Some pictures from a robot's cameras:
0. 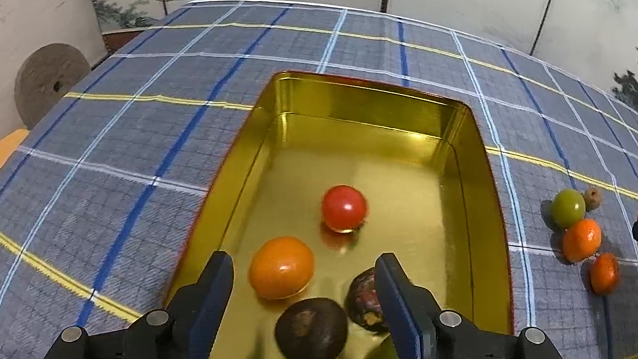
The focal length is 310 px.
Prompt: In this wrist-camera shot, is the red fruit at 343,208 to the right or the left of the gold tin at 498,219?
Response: left

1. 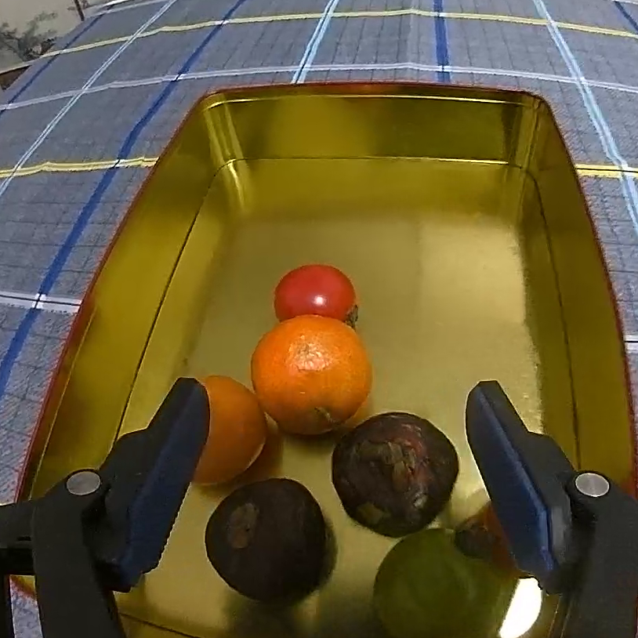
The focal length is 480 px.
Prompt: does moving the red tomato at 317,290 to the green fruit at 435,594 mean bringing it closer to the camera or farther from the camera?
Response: closer

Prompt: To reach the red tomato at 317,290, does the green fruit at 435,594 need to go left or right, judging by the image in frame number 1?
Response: left

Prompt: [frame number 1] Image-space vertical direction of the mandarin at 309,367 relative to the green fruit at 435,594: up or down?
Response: up

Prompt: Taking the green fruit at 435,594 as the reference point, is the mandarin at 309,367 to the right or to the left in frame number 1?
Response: left

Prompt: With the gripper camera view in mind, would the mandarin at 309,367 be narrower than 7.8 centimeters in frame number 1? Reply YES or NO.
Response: YES

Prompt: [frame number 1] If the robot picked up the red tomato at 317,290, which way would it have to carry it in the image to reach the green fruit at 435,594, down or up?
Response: down

